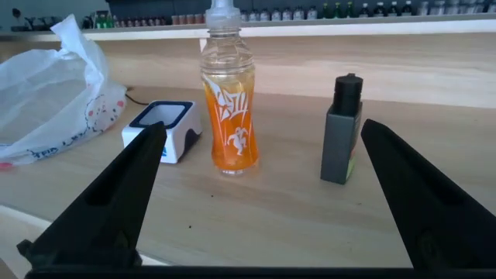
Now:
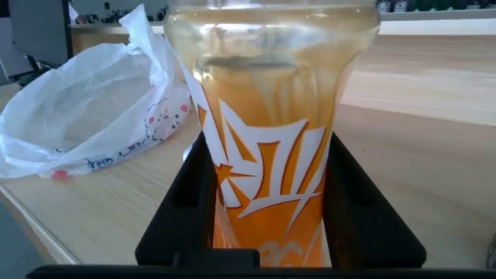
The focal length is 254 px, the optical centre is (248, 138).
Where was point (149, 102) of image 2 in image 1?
[88, 98]
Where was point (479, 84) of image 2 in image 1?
[338, 69]
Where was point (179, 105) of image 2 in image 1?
[115, 101]
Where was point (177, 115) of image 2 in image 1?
[114, 110]
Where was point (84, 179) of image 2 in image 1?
[29, 167]
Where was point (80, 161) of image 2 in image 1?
[23, 153]
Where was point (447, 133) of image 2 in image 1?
[322, 105]
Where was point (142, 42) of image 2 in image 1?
[77, 47]
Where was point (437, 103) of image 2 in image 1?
[316, 85]
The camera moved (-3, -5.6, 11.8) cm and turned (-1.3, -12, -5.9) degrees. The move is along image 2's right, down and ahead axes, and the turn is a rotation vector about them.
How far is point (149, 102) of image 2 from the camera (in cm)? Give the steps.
In image 1: (88, 98)
Lens distortion: small
Corrected for the turn = (88, 98) rotated by (1.3, 12, 5.9) degrees = (159, 84)
Shift in y = 84 - 102 = -18 px
Pixels from centre = 84 - 138 = -54 px
Depth = (focal length · move down - pixels from centre · move ahead) / shift = (254 · (-5.6) - (-54) · 11.8) / (-18) = (-1422.4 - (-637.2)) / (-18) = -785.2 / (-18) = 43.6 cm
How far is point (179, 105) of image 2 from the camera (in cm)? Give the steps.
In image 1: (115, 101)
Lens distortion: small
Corrected for the turn = (115, 101) rotated by (1.3, 12, 5.9) degrees = (181, 88)
Shift in y = 88 - 105 = -17 px
Pixels from centre = 88 - 138 = -50 px
Depth = (focal length · move down - pixels from centre · move ahead) / shift = (254 · (-5.6) - (-50) · 11.8) / (-17) = (-1422.4 - (-590)) / (-17) = -832.4 / (-17) = 49.0 cm
